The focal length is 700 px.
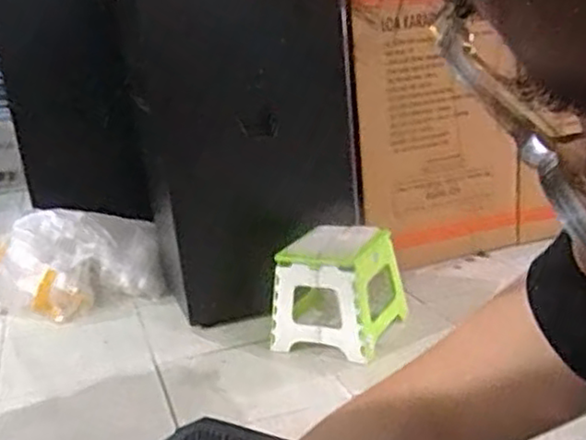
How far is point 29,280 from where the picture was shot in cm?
214.7

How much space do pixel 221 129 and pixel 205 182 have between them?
0.177 metres

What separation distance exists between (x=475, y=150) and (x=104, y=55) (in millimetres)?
1189

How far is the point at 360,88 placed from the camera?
2.139 meters

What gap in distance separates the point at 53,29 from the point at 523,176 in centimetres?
154.0

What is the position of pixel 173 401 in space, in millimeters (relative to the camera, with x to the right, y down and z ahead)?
(-286, 434, 1661)

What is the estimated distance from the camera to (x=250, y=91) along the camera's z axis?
86.99 inches

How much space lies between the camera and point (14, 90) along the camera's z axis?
2427 millimetres

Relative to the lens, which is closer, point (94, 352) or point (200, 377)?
point (200, 377)

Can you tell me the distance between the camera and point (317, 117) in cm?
217.7

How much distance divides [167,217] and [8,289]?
52.8 cm

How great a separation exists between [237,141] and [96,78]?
19.33 inches

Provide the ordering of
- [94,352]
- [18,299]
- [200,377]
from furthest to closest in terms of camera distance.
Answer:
[18,299] > [94,352] > [200,377]

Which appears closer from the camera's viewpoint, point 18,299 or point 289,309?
point 289,309

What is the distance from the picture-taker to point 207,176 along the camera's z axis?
2305 mm

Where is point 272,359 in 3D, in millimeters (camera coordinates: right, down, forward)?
(-51, 355, 1773)

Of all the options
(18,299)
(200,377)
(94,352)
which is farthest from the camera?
(18,299)

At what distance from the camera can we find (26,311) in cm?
214.6

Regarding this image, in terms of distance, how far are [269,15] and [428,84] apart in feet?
1.659

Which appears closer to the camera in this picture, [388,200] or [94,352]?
[94,352]

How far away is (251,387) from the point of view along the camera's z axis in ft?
5.546

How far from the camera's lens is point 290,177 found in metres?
2.285

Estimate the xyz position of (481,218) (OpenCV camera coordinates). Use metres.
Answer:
(0.615, -0.004, 2.274)
